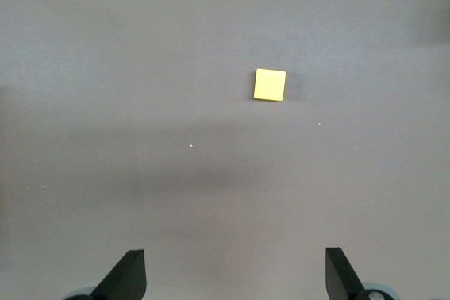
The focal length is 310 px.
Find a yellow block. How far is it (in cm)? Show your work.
Location: (271, 81)
Edge pixels: (255, 83), (284, 86)
Apparent size = √((284 − 255)² + (86 − 83)²) = 29 px
Real size ≈ 5.0 cm
Distance = focal length × real size ÷ apparent size = 310 × 5.0 ÷ 29 = 53.4 cm
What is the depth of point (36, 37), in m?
0.563
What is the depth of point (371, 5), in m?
0.534
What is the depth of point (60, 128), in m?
0.595
